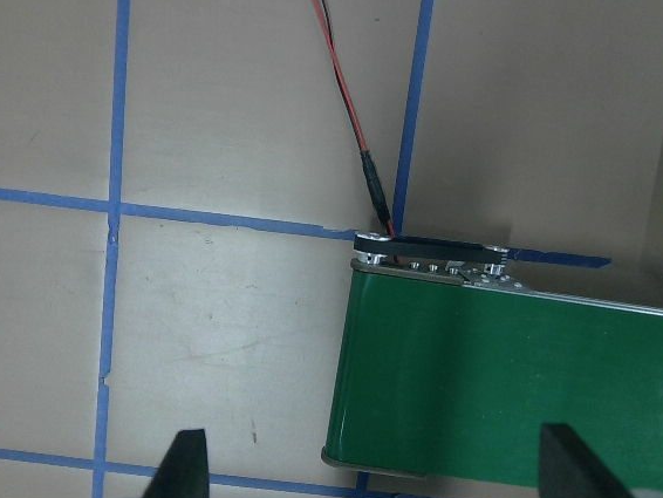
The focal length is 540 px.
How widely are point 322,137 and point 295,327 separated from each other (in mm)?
164

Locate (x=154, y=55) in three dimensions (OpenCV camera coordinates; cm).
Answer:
(-14.4, -15.7, 43.7)

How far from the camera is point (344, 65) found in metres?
0.44

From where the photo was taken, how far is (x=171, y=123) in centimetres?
44.6

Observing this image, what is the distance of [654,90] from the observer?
0.44 m

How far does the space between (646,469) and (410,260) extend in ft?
0.80

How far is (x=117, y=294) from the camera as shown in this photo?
1.540 ft

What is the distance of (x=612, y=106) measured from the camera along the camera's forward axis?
44.5 cm

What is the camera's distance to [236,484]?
499mm

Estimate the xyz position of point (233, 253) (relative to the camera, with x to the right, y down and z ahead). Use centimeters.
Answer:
(-8.4, 0.4, 46.4)

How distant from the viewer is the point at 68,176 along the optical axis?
1.485ft

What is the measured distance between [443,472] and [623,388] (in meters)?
0.15

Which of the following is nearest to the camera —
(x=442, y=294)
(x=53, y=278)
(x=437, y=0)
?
(x=442, y=294)

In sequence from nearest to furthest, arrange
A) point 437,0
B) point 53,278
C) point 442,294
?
point 442,294, point 437,0, point 53,278

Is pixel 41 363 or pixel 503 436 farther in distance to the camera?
pixel 41 363

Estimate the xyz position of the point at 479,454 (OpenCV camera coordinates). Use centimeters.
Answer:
(11.3, 15.6, 41.6)

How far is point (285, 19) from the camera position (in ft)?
1.42

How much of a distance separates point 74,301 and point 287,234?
0.20m

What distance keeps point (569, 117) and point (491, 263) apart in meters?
0.14

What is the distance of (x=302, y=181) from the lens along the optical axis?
454mm

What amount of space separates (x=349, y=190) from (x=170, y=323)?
7.65 inches

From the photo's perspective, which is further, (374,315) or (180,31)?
(180,31)
